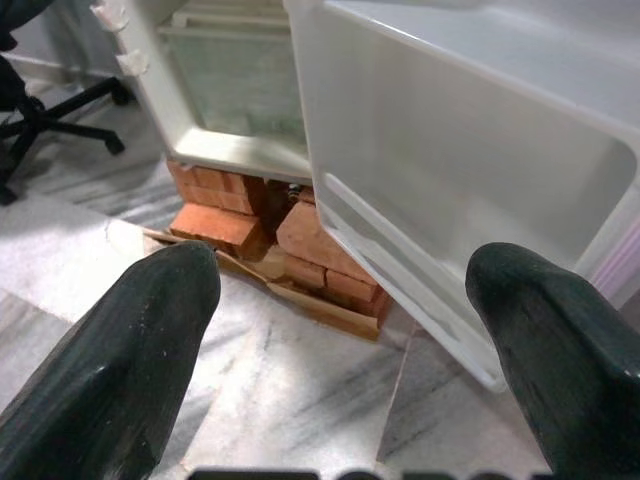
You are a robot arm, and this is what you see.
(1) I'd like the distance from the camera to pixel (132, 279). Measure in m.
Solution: 0.07 m.
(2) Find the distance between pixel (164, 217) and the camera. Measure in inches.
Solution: 43 in.
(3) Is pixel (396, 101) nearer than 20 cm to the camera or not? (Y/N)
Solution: N.
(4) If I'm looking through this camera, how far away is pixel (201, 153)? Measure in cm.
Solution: 86 cm.
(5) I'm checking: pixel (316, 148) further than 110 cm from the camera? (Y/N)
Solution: N.
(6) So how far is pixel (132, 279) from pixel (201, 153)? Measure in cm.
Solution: 84 cm.
